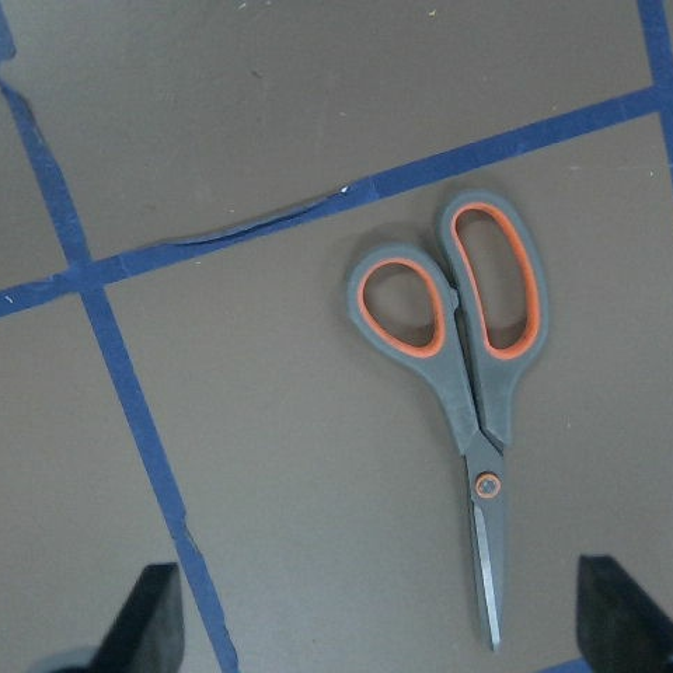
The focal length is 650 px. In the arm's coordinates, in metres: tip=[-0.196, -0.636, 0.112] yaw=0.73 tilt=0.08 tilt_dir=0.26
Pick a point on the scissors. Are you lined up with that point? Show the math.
Scissors: pixel (471, 375)
Where the gripper would land: (337, 439)
Gap right in the image ≈ 0.056 m
Gap up in the image ≈ 0.026 m
Image right, in the arm's axes = (cos(yaw), sin(yaw)) = (cos(0.73), sin(0.73)) = (0.745, 0.667)
Image up, in the arm's axes = (-sin(yaw), cos(yaw)) = (-0.667, 0.745)
Move = gap right · image right + gap up · image up = 0.056 · (0.745, 0.667) + 0.026 · (-0.667, 0.745) = (0.024, 0.057) m
Goal = tip + move = (-0.196, -0.636) + (0.024, 0.057) = (-0.172, -0.579) m
Length of the move = √(0.024² + 0.057²) = 0.062 m
Lined up (within 0.02 m)? 0.062 ≥ 0.02, so no
